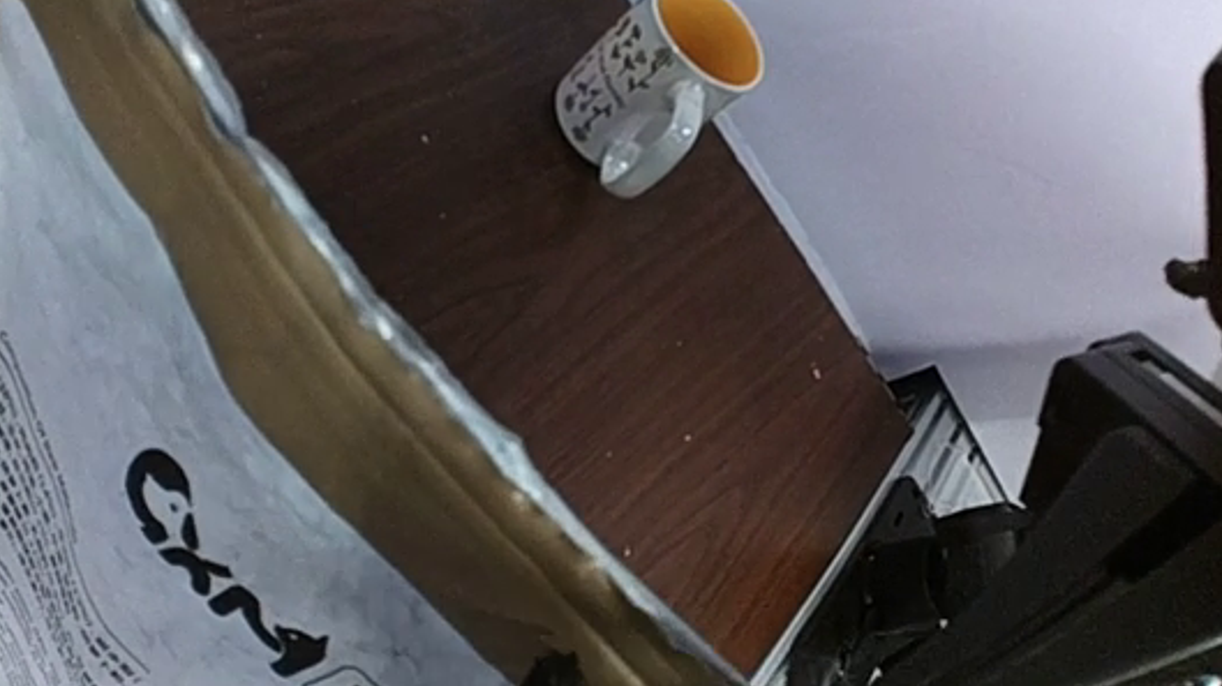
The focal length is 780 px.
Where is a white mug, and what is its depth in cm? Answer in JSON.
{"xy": [654, 105], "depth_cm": 45.5}
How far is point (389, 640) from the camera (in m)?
0.098
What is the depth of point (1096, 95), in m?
0.508
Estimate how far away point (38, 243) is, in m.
0.098
